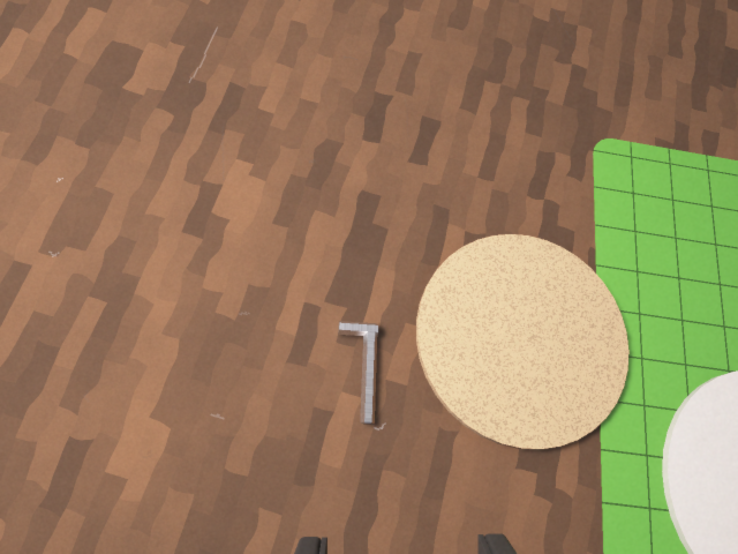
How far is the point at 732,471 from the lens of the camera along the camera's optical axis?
0.253 metres

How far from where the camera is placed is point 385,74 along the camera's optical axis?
30.3cm

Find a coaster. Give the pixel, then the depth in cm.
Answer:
(521, 342), 26.0 cm

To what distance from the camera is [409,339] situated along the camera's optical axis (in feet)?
0.847

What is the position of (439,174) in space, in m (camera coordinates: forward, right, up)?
(0.288, 0.035, 0.050)

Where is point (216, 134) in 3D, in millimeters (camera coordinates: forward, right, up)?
(279, -73, 68)

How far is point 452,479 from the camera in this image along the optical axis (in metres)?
0.241

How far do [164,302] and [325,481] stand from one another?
101mm

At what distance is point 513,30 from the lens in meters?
0.325

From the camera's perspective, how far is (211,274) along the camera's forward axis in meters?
0.256

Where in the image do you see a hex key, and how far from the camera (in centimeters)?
[367, 365], 24.7 centimeters

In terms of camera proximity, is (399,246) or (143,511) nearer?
(143,511)

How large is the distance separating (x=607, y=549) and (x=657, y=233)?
0.151 m

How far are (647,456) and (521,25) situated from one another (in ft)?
0.763

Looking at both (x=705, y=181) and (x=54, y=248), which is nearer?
(x=54, y=248)

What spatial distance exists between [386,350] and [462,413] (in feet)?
0.137

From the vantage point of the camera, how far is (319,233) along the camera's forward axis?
0.269 metres

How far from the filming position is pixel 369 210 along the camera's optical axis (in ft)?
0.907

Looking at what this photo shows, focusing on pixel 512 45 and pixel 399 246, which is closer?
pixel 399 246
